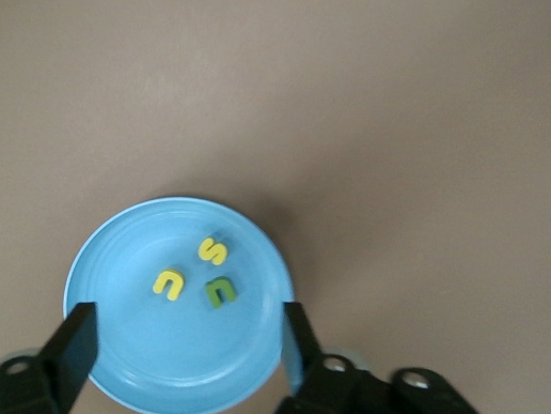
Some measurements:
What's the depth to the blue plate near (183, 355) in inches? Format: JSON
Answer: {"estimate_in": 14.6}
What's the planar correction from the current tool axis to the blue plate near (183, 355) in inches? Format: JSON Use signs: + is right and down.
Answer: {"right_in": -0.8, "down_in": 5.1}
